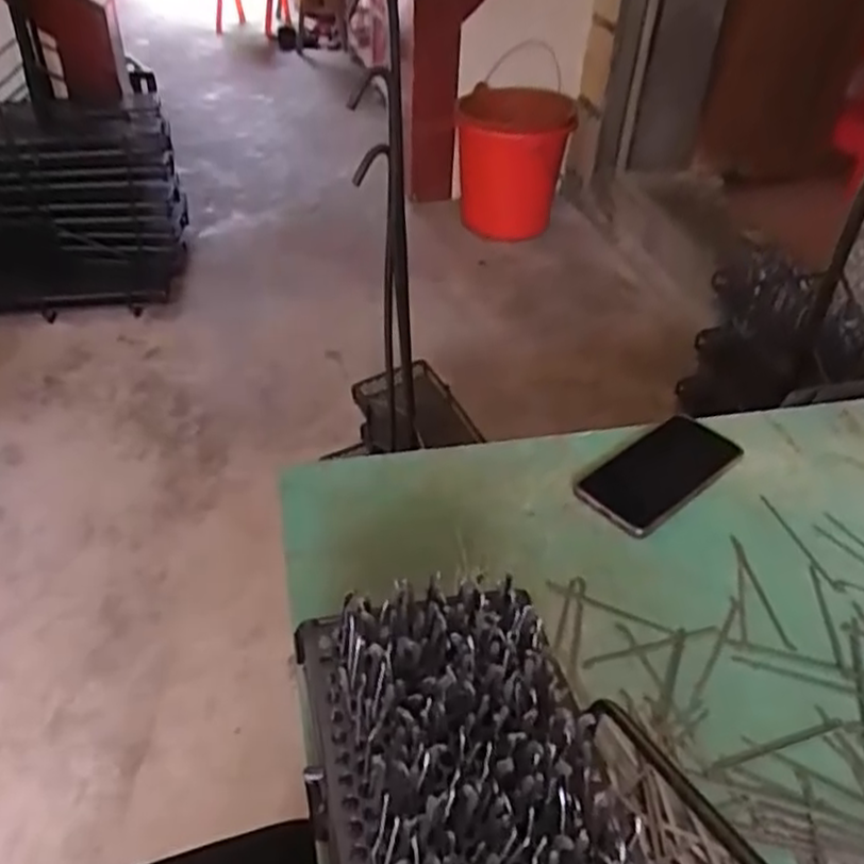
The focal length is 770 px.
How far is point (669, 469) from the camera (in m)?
0.683
